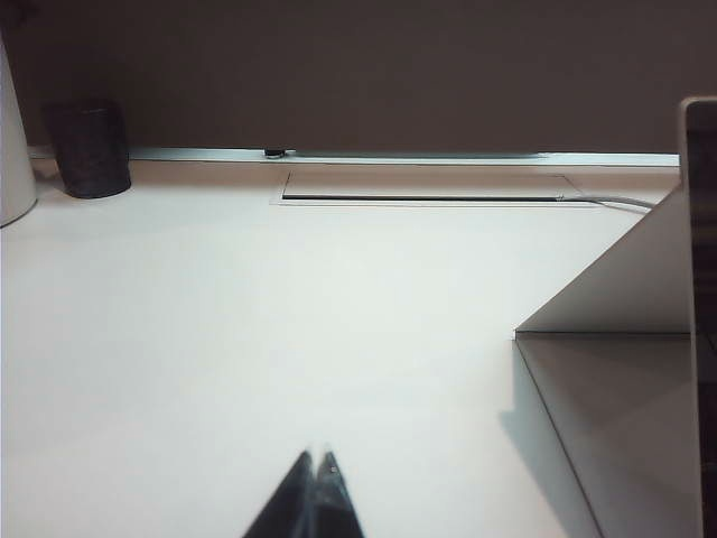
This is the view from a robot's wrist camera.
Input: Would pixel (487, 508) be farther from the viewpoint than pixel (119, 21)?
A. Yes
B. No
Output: B
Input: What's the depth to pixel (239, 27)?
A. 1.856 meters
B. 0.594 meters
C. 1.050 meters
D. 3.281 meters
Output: B
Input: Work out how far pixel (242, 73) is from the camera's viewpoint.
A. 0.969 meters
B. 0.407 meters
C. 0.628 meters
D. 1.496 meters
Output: C
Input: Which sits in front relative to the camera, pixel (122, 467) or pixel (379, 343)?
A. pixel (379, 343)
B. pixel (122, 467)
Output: B
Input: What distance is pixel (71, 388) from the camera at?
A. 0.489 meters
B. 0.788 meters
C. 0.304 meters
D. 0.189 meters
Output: C
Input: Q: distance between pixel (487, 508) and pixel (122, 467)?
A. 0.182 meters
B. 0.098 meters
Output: A
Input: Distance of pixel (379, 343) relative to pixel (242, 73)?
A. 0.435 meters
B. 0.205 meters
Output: A
